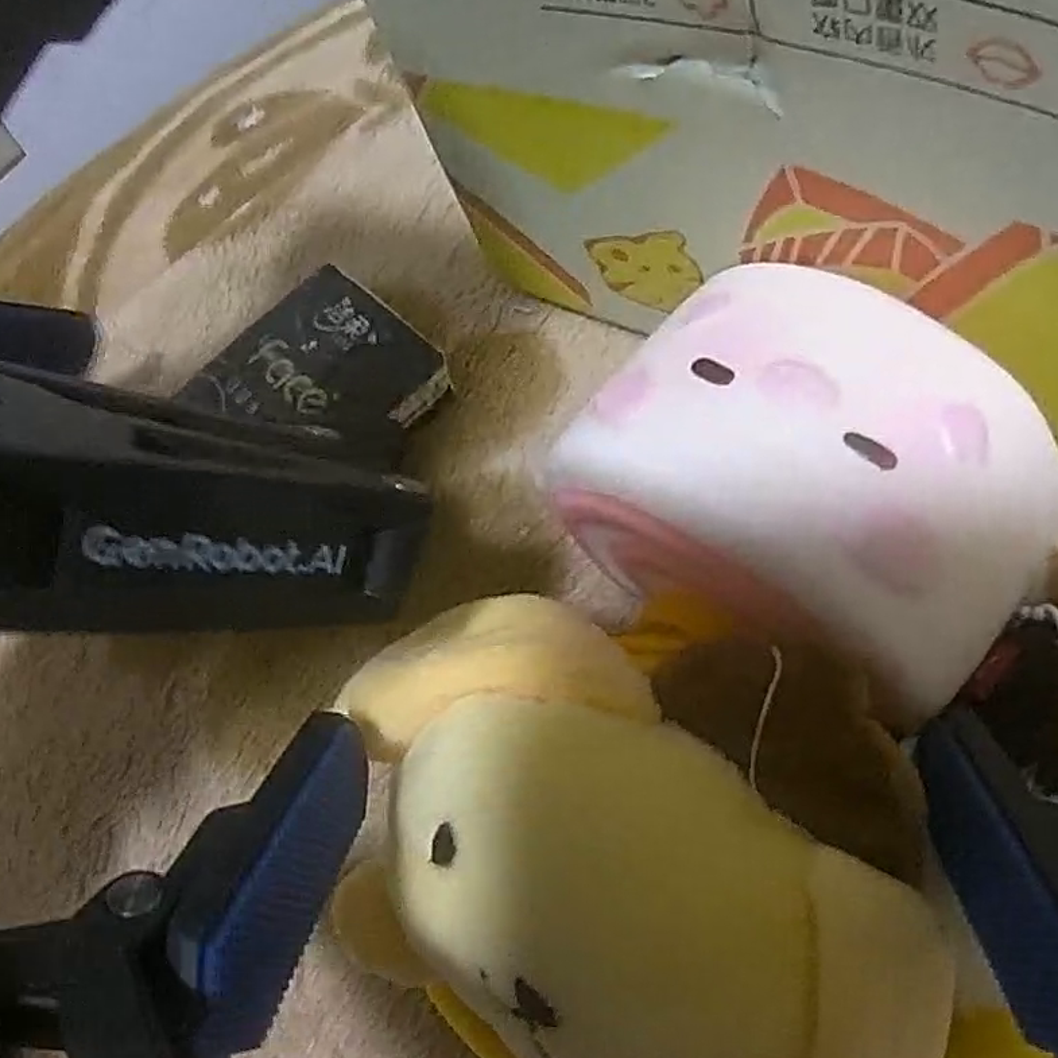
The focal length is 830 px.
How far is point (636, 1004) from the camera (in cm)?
8.6
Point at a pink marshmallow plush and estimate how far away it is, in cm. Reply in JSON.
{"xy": [803, 456], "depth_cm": 10.8}
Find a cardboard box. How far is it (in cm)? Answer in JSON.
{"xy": [677, 49], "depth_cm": 10.5}
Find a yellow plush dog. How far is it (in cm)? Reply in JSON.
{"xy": [713, 991], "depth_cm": 8.5}
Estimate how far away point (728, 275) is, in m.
0.14
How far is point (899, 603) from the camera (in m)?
0.10
